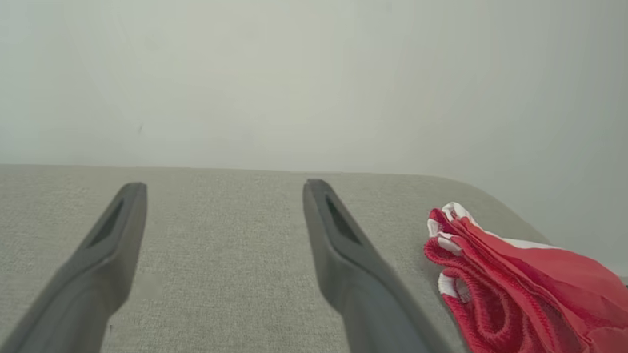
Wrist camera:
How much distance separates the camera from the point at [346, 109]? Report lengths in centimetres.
64.7
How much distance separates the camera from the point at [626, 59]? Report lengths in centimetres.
67.0
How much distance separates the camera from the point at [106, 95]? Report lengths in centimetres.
58.0
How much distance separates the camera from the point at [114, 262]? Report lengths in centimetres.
7.6
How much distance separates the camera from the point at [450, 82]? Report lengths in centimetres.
65.2
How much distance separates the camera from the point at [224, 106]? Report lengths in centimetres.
61.6
